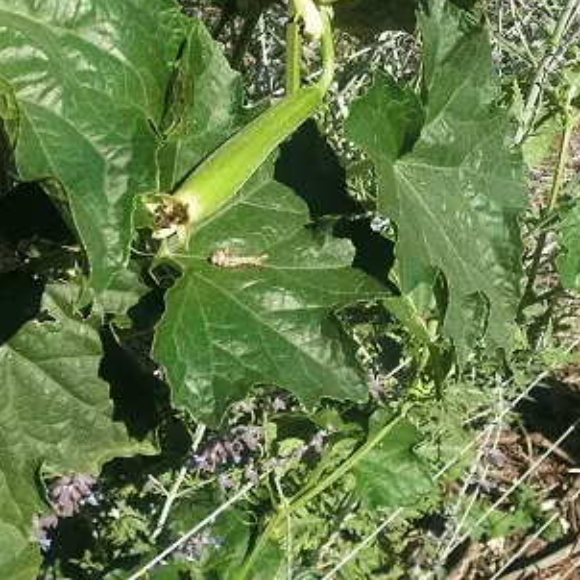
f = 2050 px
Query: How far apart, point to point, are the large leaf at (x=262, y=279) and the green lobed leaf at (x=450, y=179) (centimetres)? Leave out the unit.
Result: 15.9
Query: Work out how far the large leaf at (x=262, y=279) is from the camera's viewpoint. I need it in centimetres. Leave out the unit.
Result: 127.3
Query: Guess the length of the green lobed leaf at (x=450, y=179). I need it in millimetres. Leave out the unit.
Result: 223
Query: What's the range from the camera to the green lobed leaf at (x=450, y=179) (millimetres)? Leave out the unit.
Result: 1350
